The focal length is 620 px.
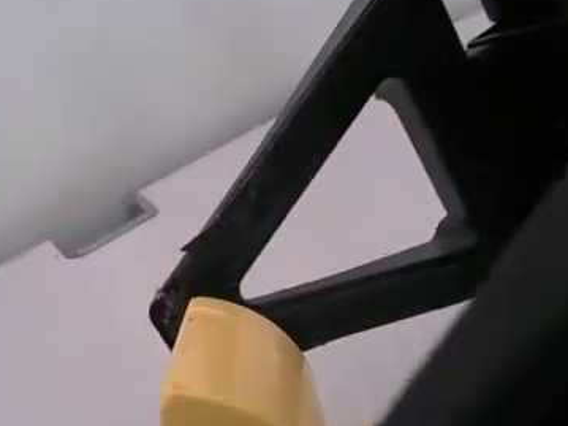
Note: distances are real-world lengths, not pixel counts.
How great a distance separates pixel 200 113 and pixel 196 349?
15.54 inches

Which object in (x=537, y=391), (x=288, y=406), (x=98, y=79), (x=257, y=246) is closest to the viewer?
(x=537, y=391)

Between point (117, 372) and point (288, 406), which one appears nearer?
point (288, 406)

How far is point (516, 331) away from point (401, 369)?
272 mm

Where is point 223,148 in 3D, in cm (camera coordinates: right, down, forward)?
(-4.4, -4.7, 46.0)

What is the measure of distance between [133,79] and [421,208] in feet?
0.67

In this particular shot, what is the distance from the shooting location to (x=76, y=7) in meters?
0.36

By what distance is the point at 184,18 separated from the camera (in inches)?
16.35

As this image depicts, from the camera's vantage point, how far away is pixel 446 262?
11.7 centimetres

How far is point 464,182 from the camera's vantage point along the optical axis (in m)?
0.12

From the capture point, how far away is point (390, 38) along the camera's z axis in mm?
110

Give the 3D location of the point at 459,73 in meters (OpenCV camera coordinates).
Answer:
(0.032, -0.025, 0.115)

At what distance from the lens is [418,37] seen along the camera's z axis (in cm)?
11.2

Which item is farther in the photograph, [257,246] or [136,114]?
[136,114]

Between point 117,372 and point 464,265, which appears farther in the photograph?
point 117,372

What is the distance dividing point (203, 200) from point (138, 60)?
0.10m

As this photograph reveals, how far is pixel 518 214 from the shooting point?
0.12 metres

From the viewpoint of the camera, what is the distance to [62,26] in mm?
365

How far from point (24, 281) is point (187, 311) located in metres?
0.31

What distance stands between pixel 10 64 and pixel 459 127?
311 millimetres

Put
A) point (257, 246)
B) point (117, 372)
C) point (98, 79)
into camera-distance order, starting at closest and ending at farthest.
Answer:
point (257, 246) < point (117, 372) < point (98, 79)

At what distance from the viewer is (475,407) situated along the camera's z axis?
0.121ft

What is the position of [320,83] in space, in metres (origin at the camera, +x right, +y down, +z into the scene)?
(0.006, -0.022, 0.106)
